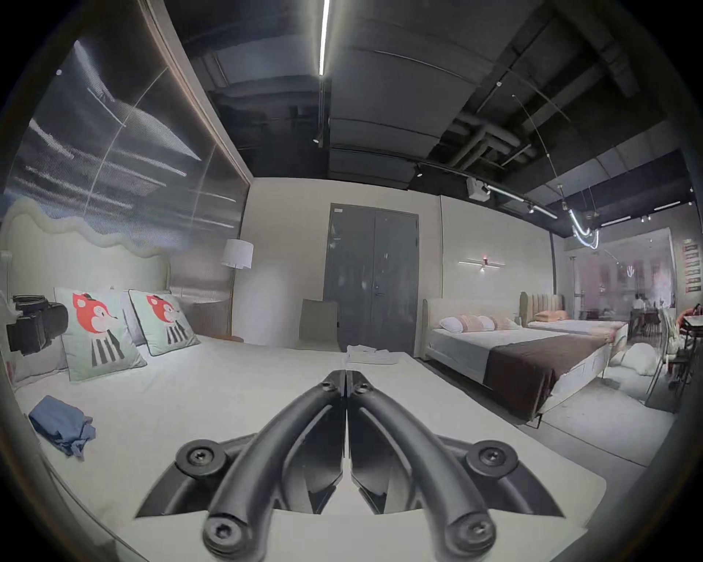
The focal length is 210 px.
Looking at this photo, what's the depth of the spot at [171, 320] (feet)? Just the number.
3.0
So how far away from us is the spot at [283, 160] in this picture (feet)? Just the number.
10.1
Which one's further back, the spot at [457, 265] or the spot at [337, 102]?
spot at [457, 265]
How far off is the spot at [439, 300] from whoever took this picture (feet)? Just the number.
9.9
